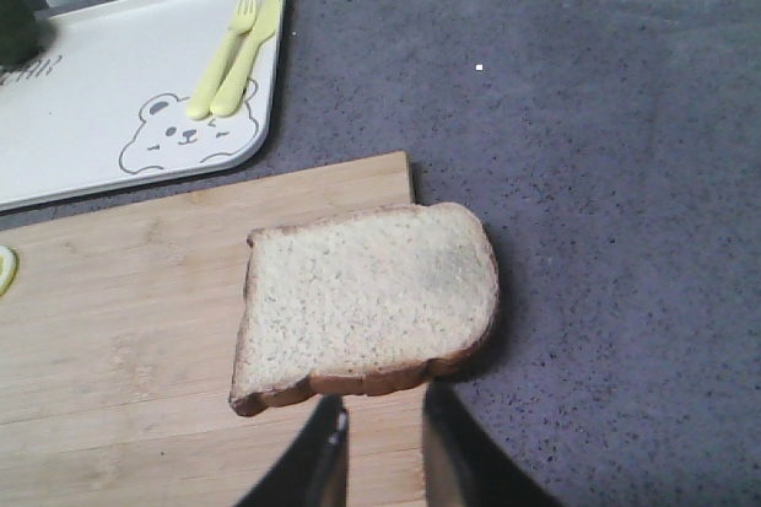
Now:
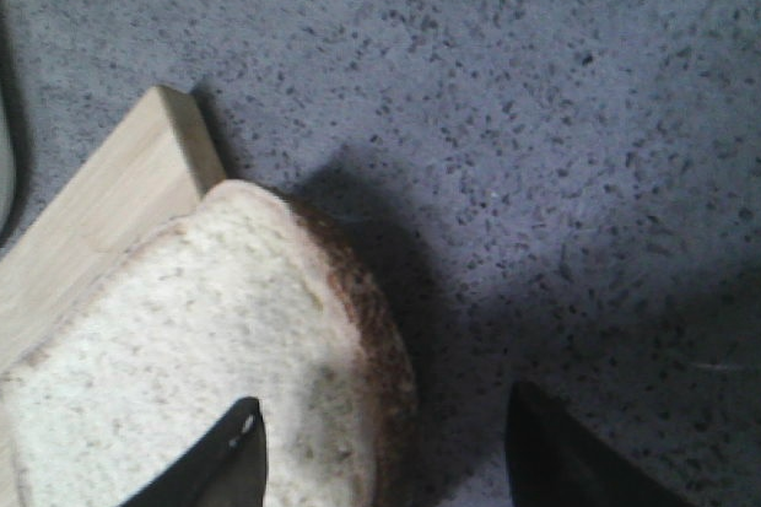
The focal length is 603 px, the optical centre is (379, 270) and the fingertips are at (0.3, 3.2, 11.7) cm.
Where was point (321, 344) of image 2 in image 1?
[476, 277]
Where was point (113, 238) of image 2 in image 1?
[345, 202]
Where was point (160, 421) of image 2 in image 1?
[370, 280]
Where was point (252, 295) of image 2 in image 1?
[447, 248]
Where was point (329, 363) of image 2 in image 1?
[477, 285]
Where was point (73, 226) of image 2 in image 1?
[318, 186]
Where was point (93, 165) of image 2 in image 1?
[347, 166]
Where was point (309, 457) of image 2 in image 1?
[453, 315]
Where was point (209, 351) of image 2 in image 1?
[413, 261]
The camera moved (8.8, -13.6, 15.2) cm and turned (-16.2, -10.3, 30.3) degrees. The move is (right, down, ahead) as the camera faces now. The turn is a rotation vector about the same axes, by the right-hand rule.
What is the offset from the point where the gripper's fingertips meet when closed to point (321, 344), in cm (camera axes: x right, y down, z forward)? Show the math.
Match in image 1: (476, 277)
Lens distortion: small
With the camera's turn undone = (476, 277) rotated by (16.2, 10.3, -30.3) degrees = (537, 20)
Shift in y = 20 − 344 = -324 px
Pixels from centre = 20 − 270 = -250 px
Depth = (focal length × move down − pixels from centre × move ahead) ÷ shift = (603 × (-13.6) − (-250) × 15.2) ÷ (-324) = (-8200.8 − (-3800)) ÷ (-324) = -4400.8 ÷ (-324) = 13.6 cm
Right of the camera = (x − centre x) × depth ÷ focal length = (321 − 379) × 13.6 ÷ 603 = -1.3 cm
Down from the camera = (y − centre y) × depth ÷ focal length = (344 − 270) × 13.6 ÷ 603 = 1.7 cm
Offset = (right, down, depth) − fingertips = (-1.3, 1.7, 13.6) − (0.3, 3.2, 11.7) = (-1.6, -1.5, 1.9) cm
Between the fingers? no
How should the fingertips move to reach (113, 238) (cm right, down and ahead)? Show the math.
Match in image 1: (345, 202)
Lens distortion: small
With the camera's turn undone = (345, 202) rotated by (16.2, 10.3, -30.3) degrees = (372, 27)
Shift in x = 372 − 113 = 259 px
Pixels from centre = 372 − 379 = -7 px
Depth = (focal length × move right − pixels from centre × move ahead) ÷ shift = (603 × 8.8 − (-7) × 15.2) ÷ 259 = (5306.4 − (-106.4)) ÷ 259 = 5412.8 ÷ 259 = 20.9 cm
Right of the camera = (x − centre x) × depth ÷ focal length = (113 − 379) × 20.9 ÷ 603 = -9.2 cm
Down from the camera = (y − centre y) × depth ÷ focal length = (238 − 270) × 20.9 ÷ 603 = -1.1 cm
Offset = (right, down, depth) − fingertips = (-9.2, -1.1, 20.9) − (0.3, 3.2, 11.7) = (-9.5, -4.3, 9.2) cm
Between the fingers? no
